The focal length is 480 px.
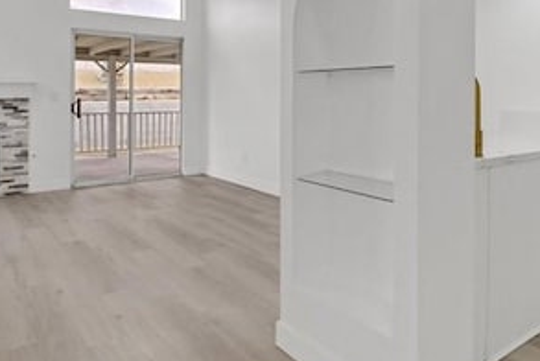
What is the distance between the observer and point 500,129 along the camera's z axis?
3307 mm

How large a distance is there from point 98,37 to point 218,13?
1.67 meters

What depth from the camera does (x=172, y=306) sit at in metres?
2.98

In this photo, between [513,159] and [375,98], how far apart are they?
2.45 ft

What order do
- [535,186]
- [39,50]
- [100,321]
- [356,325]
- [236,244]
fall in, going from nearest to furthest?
[356,325], [535,186], [100,321], [236,244], [39,50]

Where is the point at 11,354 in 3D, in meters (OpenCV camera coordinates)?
(-1.15, 0.75, 2.55)

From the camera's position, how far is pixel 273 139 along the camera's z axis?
19.1 feet

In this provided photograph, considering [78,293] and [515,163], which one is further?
[78,293]

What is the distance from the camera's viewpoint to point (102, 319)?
2.86 m

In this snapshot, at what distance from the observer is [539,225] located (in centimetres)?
240

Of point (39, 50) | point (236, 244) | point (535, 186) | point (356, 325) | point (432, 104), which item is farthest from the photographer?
point (39, 50)

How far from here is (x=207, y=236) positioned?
431 centimetres

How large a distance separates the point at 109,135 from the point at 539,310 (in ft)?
23.9

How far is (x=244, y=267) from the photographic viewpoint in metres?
3.54

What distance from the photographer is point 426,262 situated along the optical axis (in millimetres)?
1689

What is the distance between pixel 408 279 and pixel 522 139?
1926 millimetres

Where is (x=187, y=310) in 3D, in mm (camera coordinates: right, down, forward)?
(-430, 684, 2915)

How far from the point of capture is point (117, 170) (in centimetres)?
797

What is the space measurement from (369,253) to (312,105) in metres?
0.70

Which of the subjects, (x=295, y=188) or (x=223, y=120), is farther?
(x=223, y=120)

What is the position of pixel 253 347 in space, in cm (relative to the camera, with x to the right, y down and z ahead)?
(-5, 76, 248)

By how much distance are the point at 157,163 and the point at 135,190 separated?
238cm

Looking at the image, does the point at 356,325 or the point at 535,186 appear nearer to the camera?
the point at 356,325
